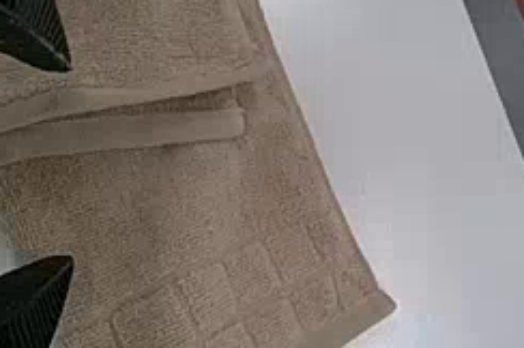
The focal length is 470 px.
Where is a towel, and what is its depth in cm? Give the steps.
Position in the image: (224, 286)
Endpoints: (2, 225), (284, 74)
Apparent size = sqrt((284 - 2)^2 + (225 - 74)^2) = 320 px
Actual size: about 17.2 cm
Depth = focal length * actual size / apparent size = 470 * 17.2 / 320 = 25.3 cm
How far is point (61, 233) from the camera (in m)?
0.214
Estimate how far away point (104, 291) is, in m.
0.214
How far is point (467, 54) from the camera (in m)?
0.368
